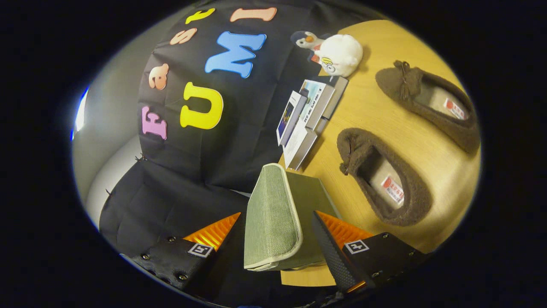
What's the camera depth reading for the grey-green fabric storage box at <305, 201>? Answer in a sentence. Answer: I'd say 11.0 in.
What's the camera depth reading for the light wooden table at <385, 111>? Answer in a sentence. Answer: I'd say 8.0 in.
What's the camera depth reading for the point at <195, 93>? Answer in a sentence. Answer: I'd say 26.2 in.
